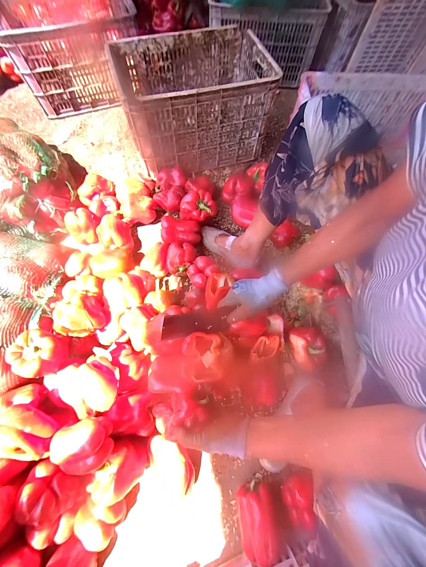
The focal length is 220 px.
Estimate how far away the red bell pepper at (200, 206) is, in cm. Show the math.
Endpoints: (179, 207), (216, 207)
True size ≈ 12.5 cm
Apparent size = 216 - 179 = 37 px
Depth = focal length · true size / apparent size = 220 · 12.5 / 37 = 74.3 cm
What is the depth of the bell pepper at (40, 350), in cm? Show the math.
Endpoints: (4, 354), (68, 354)
True size ≈ 14.4 cm
Apparent size = 68 - 4 = 64 px
Depth = focal length · true size / apparent size = 220 · 14.4 / 64 = 49.5 cm
